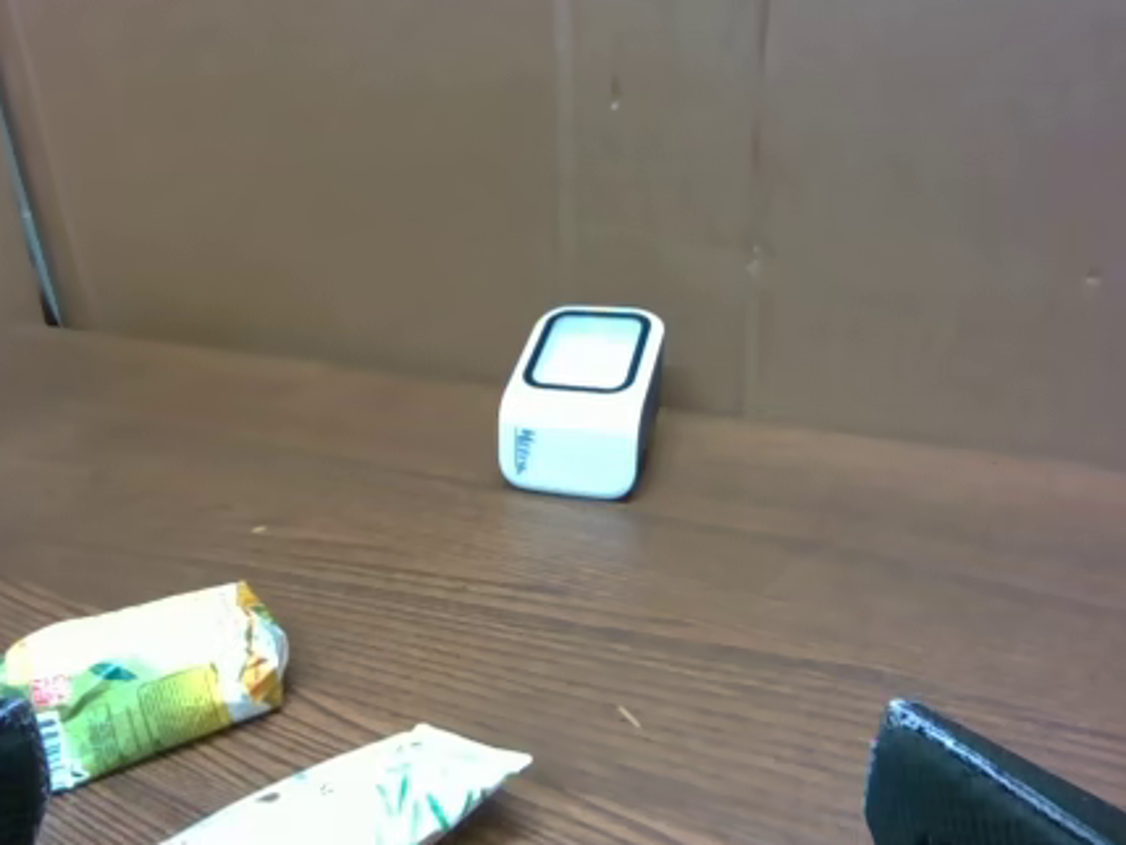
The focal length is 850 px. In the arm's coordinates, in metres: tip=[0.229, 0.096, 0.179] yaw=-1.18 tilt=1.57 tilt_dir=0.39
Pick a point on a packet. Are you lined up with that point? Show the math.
Packet: at (140, 675)
Going straight down, the gripper lands: below the picture
Gap right in the picture ≈ -0.138 m
Gap up in the picture ≈ 0.202 m
Picture right, in the arm's axes = (cos(yaw), sin(yaw)) = (cos(-1.18), sin(-1.18)) = (0.381, -0.925)
Picture up, in the arm's axes = (-sin(yaw), cos(yaw)) = (0.925, 0.381)
Move = gap right * picture right + gap up * picture up = -0.138 * (0.381, -0.925) + 0.202 * (0.925, 0.381) = (0.134, 0.205) m
New position = tip + move = (0.229, 0.096) + (0.134, 0.205) = (0.363, 0.301) m
Length of the move = sqrt(0.134^2 + 0.205^2) = 0.245 m
Lined up (within 0.02 m)? 0.245 >= 0.02, so no
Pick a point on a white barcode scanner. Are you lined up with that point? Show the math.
White barcode scanner: at (578, 408)
Going straight down, the gripper lands: below the picture
Gap right in the picture ≈ 0.068 m
Gap up in the picture ≈ 0.408 m
Picture right, in the arm's axes = (cos(yaw), sin(yaw)) = (cos(-1.18), sin(-1.18)) = (0.381, -0.925)
Picture up, in the arm's axes = (-sin(yaw), cos(yaw)) = (0.925, 0.381)
Move = gap right * picture right + gap up * picture up = 0.068 * (0.381, -0.925) + 0.408 * (0.925, 0.381) = (0.403, 0.093) m
New position = tip + move = (0.229, 0.096) + (0.403, 0.093) = (0.632, 0.189) m
Length of the move = sqrt(0.403^2 + 0.093^2) = 0.414 m
Lined up (within 0.02 m)? 0.414 >= 0.02, so no
